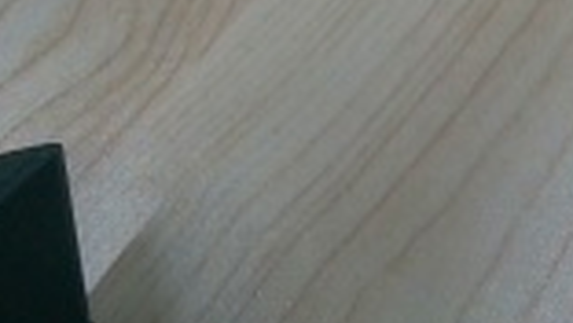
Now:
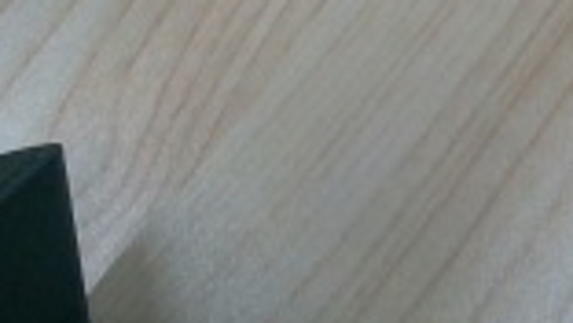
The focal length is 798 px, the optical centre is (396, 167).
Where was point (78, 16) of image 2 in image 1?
out of view
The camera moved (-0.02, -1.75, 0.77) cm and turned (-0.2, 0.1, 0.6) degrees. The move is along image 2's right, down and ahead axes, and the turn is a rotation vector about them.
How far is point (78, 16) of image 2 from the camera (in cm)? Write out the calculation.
Match in image 1: out of view, so can't triangulate
Estimated depth ≈ 11.4 cm
